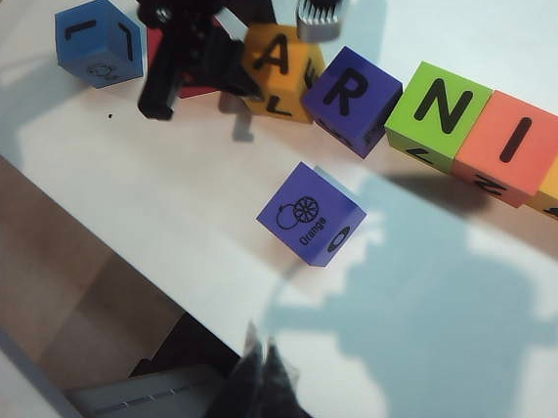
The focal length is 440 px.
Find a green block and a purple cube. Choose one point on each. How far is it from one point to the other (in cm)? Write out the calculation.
Green block: at (430, 123), depth ≈ 29.6 cm
Purple cube: at (354, 96), depth ≈ 31.3 cm
Gap across the image ≈ 5.3 cm
Depth gap = 31.3 − 29.6 = 1.7 cm
Total distance = √(gap across the image² + depth gap²) = √(5.3² + 1.7²) = 5.6 cm
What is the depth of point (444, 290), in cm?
32.4
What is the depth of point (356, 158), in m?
0.36
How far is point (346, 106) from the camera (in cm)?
31.3
